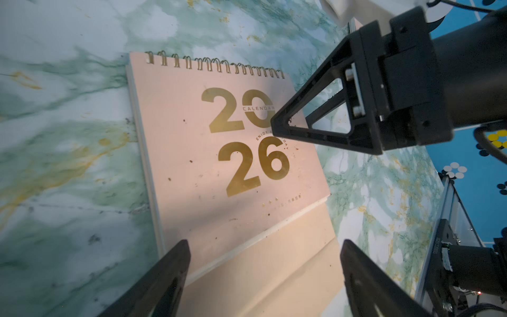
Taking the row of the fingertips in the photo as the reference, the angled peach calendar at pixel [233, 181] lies above it.
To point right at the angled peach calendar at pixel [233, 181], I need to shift 2.1 centimeters left and 0.9 centimeters up.
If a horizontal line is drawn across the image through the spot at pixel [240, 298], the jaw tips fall above it.
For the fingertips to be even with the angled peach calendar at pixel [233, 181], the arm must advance 4.5 centimeters.
